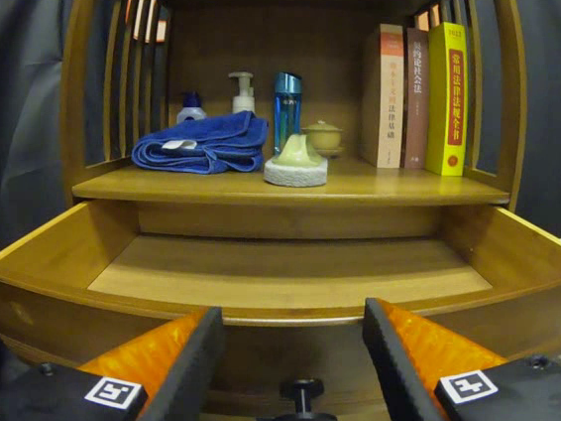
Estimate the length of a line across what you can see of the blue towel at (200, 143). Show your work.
Physical span: about 19.4 cm
Endpoints: (134, 147), (264, 140)
Span in pixels = sqrt((264 - 134)^2 + (147 - 140)^2) = 130 px
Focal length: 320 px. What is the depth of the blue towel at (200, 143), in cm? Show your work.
Depth = focal length * physical span / span in pixels = 320 * 19.4 / 130 = 47.8 cm
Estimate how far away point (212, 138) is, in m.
0.452
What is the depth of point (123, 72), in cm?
44.6
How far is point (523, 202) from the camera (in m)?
0.936
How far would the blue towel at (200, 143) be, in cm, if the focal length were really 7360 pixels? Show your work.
Depth = focal length * physical span / span in pixels = 7360 * 19.4 / 130 = 1098.3 cm
